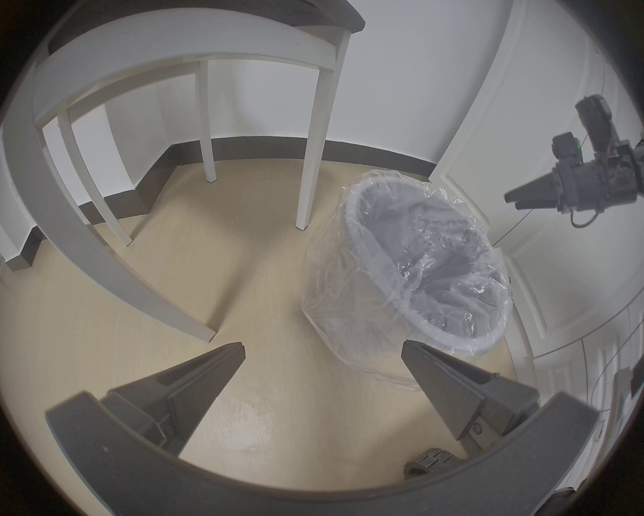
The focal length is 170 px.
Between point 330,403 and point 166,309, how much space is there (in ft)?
0.950

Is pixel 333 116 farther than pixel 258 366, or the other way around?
pixel 333 116

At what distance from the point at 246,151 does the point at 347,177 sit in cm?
42.1

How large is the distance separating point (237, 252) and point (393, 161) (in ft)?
2.765

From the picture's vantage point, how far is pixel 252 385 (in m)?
0.241

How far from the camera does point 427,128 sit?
63.3cm

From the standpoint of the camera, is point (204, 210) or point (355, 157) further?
point (355, 157)

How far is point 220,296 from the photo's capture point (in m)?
0.313

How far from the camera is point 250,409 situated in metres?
0.217

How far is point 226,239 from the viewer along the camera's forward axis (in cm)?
38.7

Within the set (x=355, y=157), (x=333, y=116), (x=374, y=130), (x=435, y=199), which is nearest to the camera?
(x=435, y=199)

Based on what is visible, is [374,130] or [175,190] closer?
[175,190]

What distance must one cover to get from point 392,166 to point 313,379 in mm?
957

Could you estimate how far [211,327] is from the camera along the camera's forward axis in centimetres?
27.8

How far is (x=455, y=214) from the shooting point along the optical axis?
205 millimetres

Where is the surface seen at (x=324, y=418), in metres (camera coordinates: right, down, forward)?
(0.005, 0.275, 0.231)

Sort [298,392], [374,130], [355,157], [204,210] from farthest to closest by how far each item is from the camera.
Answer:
[355,157]
[374,130]
[204,210]
[298,392]

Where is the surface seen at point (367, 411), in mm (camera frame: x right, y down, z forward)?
(85, 281, 247)

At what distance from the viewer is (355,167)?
2.400 feet

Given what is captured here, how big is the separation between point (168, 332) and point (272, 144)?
0.688 metres

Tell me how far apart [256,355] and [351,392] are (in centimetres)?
18.6

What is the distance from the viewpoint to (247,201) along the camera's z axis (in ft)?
1.551

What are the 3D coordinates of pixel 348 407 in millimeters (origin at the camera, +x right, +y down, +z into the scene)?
(48, 267, 248)
